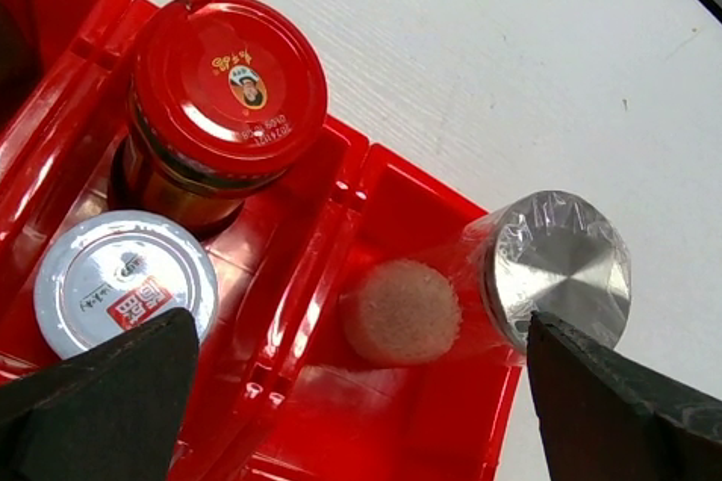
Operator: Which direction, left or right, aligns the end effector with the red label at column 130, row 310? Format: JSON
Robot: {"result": "left"}
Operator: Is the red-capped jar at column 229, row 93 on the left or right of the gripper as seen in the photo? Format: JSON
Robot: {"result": "left"}
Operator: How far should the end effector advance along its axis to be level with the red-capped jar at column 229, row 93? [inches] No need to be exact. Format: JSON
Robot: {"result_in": 3}
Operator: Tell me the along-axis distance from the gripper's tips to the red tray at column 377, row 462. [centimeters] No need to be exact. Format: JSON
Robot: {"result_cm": 4}
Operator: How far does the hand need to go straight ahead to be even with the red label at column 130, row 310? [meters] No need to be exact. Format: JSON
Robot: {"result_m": 0.03}
